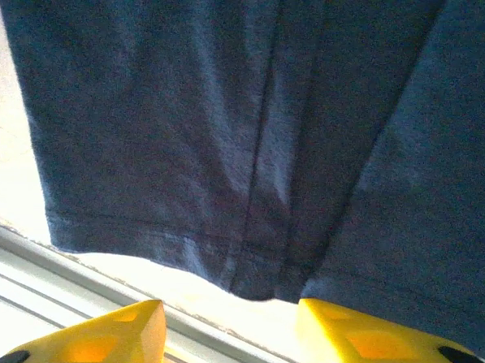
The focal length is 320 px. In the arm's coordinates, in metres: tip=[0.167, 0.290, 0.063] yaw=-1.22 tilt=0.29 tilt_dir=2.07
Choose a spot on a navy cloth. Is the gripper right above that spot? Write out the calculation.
Navy cloth: pixel (285, 149)
Where the gripper would land: (259, 232)
Error right in the image ≈ 0.008 m
Error up in the image ≈ 0.036 m
Image right, in the arm's axes = (cos(yaw), sin(yaw)) = (cos(-1.22), sin(-1.22)) = (0.344, -0.939)
Image up, in the arm's axes = (-sin(yaw), cos(yaw)) = (0.939, 0.344)
Move = error right * image right + error up * image up = 0.008 * (0.344, -0.939) + 0.036 * (0.939, 0.344) = (0.037, 0.005) m
Goal = tip + move = (0.167, 0.290) + (0.037, 0.005) = (0.204, 0.295) m
Length of the move = sqrt(0.037^2 + 0.005^2) = 0.037 m
Lined up (within 0.02 m)? 0.037 >= 0.02, so no
